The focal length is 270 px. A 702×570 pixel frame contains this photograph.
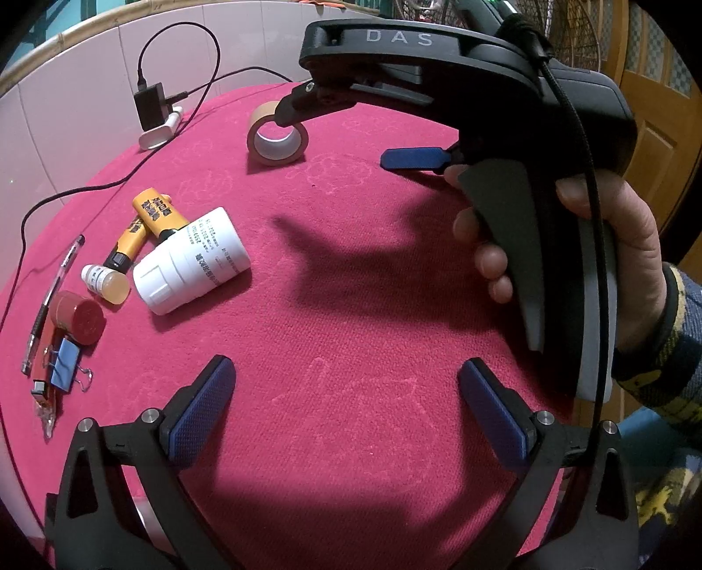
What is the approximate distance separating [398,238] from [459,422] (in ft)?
0.347

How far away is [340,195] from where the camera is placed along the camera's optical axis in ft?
0.596

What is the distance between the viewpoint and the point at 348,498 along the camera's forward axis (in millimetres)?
79

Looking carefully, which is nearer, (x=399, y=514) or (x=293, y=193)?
(x=399, y=514)

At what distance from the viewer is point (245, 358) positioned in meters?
0.113

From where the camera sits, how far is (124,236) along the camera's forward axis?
14.6cm

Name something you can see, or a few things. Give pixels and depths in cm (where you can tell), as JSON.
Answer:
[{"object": "red USB stick", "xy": [42, 379]}, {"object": "bench", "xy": [351, 307], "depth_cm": 12.9}, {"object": "large white bottle", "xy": [191, 263], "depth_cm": 11.0}, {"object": "blue binder clip", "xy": [66, 366]}, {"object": "small white-capped bottle", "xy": [105, 283]}, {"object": "pen", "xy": [40, 322]}]

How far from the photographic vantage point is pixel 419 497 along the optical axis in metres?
0.078

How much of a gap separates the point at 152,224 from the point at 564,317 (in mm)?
234

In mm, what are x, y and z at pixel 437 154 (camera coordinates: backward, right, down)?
(-172, 65, -97)

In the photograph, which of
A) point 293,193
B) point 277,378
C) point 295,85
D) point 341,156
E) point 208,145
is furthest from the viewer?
point 295,85

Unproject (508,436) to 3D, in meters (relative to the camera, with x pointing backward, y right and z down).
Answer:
(-0.063, 0.049, 0.046)

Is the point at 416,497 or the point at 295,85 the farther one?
the point at 295,85

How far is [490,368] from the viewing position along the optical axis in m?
0.109

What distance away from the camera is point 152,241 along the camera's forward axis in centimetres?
15.9

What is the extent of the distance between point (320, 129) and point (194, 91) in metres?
0.267

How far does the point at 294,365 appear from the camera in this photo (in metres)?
0.112

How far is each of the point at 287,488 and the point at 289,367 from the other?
0.171 feet
